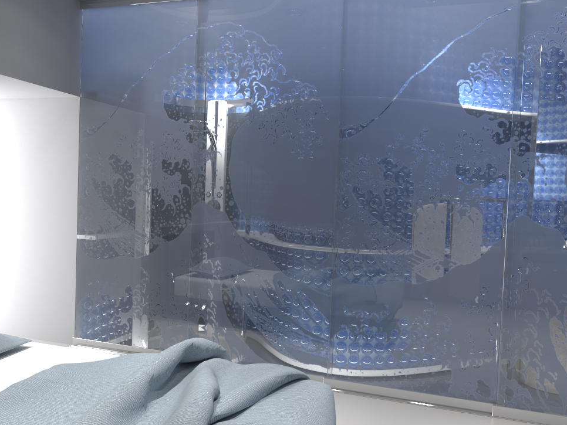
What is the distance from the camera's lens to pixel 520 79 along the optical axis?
304cm

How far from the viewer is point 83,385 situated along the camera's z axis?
2.20 meters

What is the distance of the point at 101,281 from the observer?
4087 mm

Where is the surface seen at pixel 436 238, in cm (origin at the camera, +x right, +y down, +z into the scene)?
(95, 16, 323)

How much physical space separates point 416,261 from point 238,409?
171 cm

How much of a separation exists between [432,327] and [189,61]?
2.49 meters

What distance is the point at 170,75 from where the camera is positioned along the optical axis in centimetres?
385

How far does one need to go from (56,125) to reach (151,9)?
4.03 feet

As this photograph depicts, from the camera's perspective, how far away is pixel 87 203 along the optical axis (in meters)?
4.11

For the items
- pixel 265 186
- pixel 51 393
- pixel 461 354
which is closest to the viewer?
pixel 51 393

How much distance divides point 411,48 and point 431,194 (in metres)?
0.92

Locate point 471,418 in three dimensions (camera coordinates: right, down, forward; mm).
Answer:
(1121, 1228, 3103)

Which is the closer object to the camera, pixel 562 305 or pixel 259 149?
pixel 562 305

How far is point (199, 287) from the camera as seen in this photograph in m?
3.79

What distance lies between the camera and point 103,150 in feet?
13.3

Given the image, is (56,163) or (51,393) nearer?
(51,393)

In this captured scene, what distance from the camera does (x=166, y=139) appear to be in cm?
387

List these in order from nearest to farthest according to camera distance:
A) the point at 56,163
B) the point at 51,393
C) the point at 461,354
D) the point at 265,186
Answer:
the point at 51,393
the point at 461,354
the point at 265,186
the point at 56,163

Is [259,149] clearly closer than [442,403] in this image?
No

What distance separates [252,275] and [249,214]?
1.39 ft

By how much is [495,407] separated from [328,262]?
1.33 m

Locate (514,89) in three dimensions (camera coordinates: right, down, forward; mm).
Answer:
(1353, -719, 3051)

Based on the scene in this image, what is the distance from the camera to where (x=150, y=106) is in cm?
391
